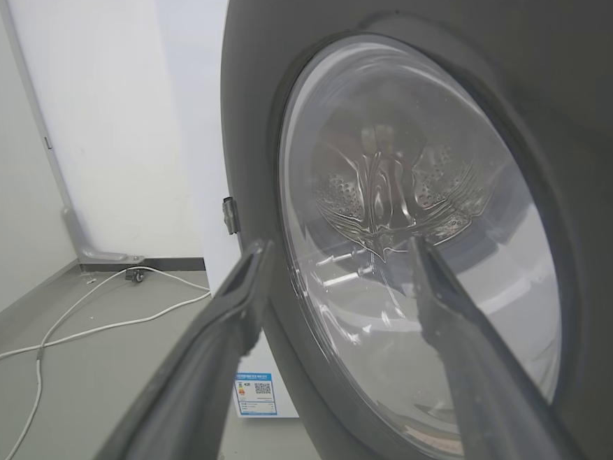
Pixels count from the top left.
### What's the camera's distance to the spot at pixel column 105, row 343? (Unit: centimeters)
95.8

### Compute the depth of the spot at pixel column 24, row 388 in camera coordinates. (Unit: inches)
32.9

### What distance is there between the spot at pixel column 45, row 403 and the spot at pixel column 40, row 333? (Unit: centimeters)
29.3

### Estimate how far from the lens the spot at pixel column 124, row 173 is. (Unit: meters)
1.126

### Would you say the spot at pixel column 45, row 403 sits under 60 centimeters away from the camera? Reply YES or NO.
NO

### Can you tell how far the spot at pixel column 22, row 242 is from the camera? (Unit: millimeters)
1047

